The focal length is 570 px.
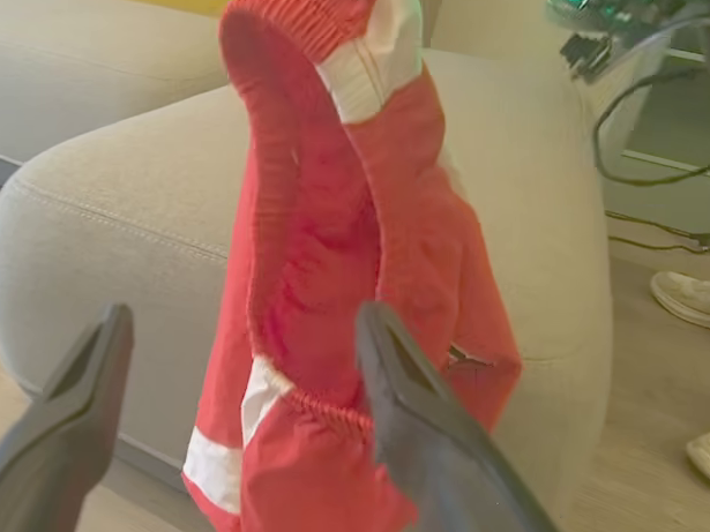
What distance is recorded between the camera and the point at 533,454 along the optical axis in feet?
1.357

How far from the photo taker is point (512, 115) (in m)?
0.869

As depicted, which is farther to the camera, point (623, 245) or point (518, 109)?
point (623, 245)

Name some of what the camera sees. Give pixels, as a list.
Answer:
- hanging garment (335, 257)

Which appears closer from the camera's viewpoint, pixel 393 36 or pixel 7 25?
pixel 393 36

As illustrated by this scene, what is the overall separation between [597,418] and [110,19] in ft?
3.630

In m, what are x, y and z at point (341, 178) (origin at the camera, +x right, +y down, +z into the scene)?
(-0.005, -0.030, 0.193)

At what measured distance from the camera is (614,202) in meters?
1.653

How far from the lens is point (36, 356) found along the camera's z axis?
0.518 metres

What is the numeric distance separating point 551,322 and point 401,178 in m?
0.292

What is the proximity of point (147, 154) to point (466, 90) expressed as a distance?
2.029 feet

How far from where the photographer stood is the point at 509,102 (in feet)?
3.099

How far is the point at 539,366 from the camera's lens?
40.7 centimetres

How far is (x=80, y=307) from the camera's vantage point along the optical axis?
0.471m

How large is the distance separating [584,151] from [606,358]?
46.7 centimetres

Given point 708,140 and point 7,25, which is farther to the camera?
point 708,140

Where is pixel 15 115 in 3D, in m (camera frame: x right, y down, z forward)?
(-0.624, -0.278, 0.945)

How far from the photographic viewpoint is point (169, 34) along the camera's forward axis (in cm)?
102.9
